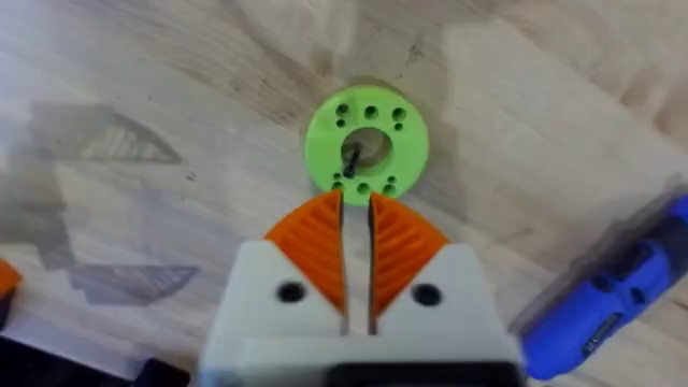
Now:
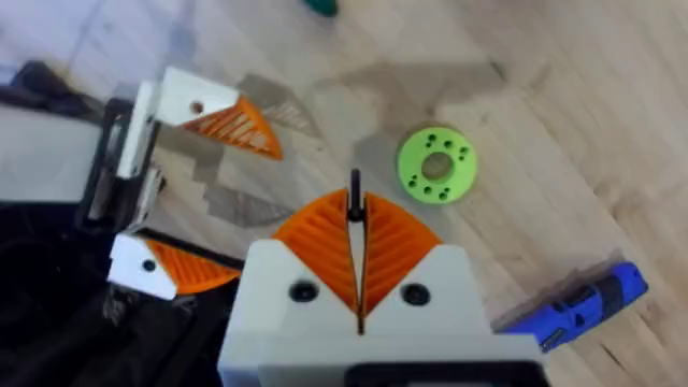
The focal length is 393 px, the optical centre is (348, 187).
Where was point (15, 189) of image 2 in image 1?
out of view
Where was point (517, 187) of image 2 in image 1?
[499, 137]
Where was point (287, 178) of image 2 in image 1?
[167, 229]
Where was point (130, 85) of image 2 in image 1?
out of view
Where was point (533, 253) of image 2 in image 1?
[549, 218]
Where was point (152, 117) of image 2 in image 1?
out of view
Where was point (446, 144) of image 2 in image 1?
[368, 113]
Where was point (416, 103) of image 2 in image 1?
[300, 63]
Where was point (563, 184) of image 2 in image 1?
[569, 110]
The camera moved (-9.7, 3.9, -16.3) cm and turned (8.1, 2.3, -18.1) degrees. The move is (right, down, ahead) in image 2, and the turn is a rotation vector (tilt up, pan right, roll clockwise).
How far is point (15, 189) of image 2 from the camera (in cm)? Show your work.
Same point in image 1: out of view, so can't triangulate
Estimated depth ≈ 23.3 cm
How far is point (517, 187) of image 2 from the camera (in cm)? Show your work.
Same point in image 1: (499, 137)
Lens distortion: small
Corrected for the turn = (499, 137) rotated by (-8.1, -2.3, 18.1) degrees = (481, 238)
Parallax in y = 238 − 187 = 51 px
Pixels from centre = 238 − 187 = 51 px
Depth = (focal length × move down − pixels from centre × move ahead) ÷ parallax = (393 × 3.9 − 51 × (-16.3)) ÷ 51 = (1532.7 − (-831.3)) ÷ 51 = 2364 ÷ 51 = 46.4 cm
